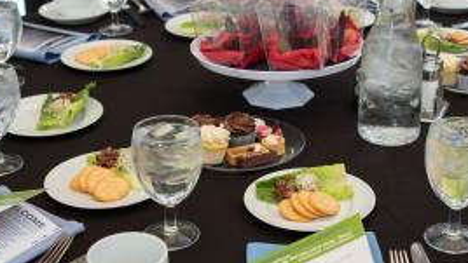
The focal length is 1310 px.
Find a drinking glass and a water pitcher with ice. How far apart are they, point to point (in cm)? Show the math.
Drinking glass: pixel (168, 171), depth ≈ 136.1 cm
Water pitcher with ice: pixel (392, 56), depth ≈ 165.0 cm
Gap across the image ≈ 28.8 cm
Depth gap = 165.0 - 136.1 = 28.9 cm
Straight-line distance = √(gap across the image² + depth gap²) = √(28.8² + 28.9²) = 40.8 cm
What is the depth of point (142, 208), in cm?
147.8
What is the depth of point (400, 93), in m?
1.633
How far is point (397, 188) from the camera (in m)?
1.520
